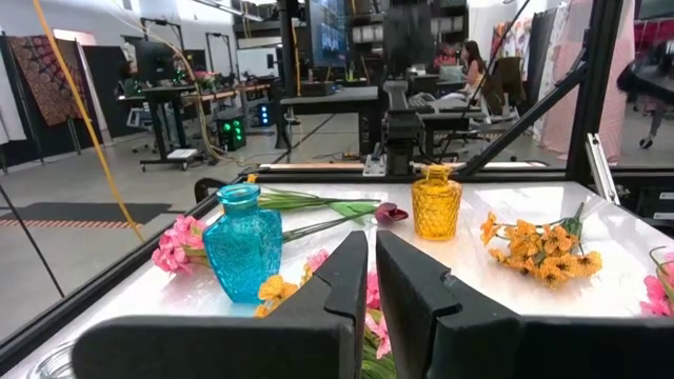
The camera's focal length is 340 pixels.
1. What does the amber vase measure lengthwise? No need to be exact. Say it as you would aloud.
Four inches.
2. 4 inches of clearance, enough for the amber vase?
Yep.
